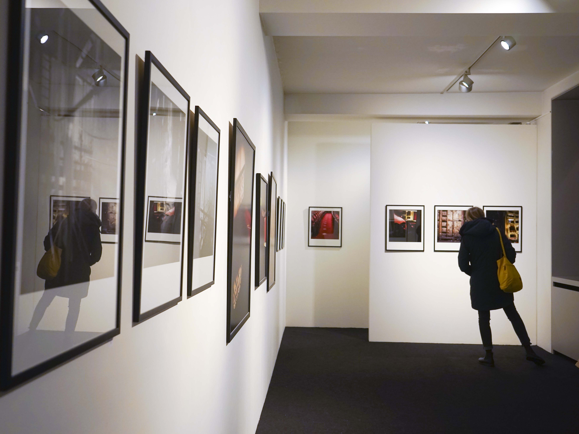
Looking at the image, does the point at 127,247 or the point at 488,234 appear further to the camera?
the point at 488,234

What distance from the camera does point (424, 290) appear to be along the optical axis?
23.2ft

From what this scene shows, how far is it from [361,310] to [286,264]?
156cm

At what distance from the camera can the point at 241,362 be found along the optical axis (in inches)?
115

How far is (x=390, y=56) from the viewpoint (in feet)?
18.3

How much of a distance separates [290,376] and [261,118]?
9.64 feet

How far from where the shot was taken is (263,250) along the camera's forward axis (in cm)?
388

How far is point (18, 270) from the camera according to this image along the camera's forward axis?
0.65m

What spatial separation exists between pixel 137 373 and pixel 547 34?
4.32 metres

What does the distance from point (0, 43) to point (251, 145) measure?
96.6 inches

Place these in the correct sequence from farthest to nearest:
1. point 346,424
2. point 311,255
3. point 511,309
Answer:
point 311,255 > point 511,309 > point 346,424

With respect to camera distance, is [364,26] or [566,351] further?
[566,351]

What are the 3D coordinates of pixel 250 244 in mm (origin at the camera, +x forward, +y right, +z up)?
(3133, -259, -180)

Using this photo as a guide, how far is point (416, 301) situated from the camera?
708cm

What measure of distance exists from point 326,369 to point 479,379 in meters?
1.69

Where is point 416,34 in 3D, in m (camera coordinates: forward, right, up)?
(4.08, 1.09, 1.58)

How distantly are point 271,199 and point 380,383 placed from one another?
2278mm

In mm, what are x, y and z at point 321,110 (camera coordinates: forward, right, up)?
(7212, 486, 1631)

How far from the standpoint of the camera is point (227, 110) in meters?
2.32

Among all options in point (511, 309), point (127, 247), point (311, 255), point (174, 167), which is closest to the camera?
point (127, 247)

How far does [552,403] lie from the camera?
4.41m

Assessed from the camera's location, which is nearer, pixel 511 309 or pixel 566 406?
pixel 566 406

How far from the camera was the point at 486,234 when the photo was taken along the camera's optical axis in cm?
580
